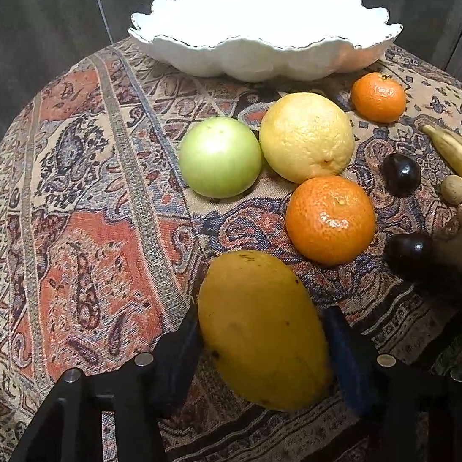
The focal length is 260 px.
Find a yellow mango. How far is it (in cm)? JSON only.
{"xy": [263, 330], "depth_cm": 9.0}
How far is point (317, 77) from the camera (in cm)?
17.8
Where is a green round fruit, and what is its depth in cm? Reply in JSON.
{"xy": [220, 157], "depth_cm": 12.8}
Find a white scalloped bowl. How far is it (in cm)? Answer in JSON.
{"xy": [268, 63], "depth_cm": 15.3}
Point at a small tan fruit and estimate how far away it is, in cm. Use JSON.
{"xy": [454, 188], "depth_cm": 14.5}
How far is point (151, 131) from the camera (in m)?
0.179
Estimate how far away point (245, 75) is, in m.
0.169
